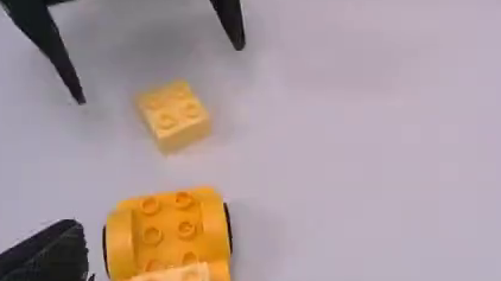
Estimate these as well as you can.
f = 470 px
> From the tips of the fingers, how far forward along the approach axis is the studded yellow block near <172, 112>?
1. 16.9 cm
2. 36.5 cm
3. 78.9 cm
1.
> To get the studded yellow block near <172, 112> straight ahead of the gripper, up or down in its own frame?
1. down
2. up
1.
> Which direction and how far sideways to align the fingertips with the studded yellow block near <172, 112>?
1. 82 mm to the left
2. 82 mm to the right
1.
